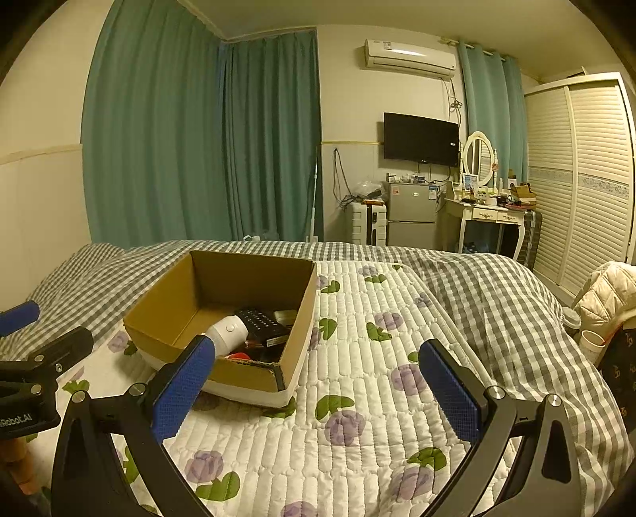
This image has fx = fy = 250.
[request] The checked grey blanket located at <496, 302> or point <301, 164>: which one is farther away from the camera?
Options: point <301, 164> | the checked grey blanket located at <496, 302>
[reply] point <301, 164>
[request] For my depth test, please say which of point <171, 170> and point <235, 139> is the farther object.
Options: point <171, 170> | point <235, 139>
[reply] point <235, 139>
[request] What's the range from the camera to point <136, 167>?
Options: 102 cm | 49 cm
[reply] 102 cm
